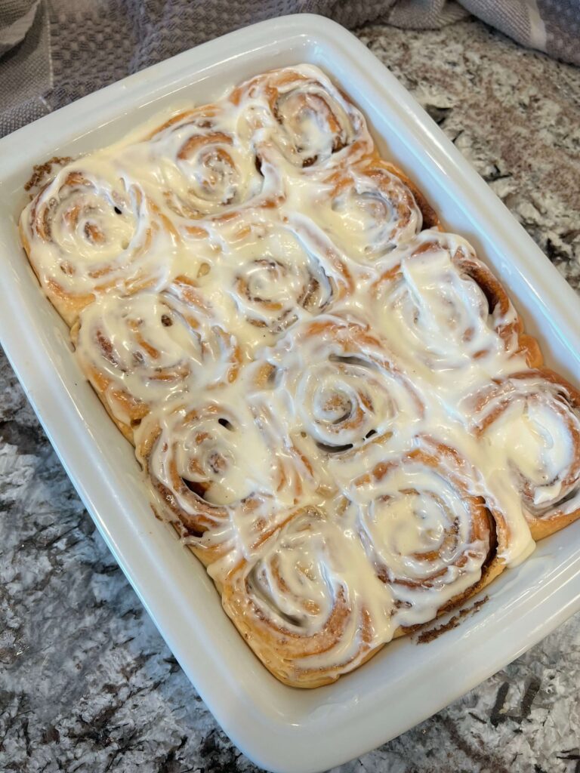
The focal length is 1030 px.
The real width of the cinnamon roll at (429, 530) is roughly 8 cm.
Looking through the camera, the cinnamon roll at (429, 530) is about 50 cm away.
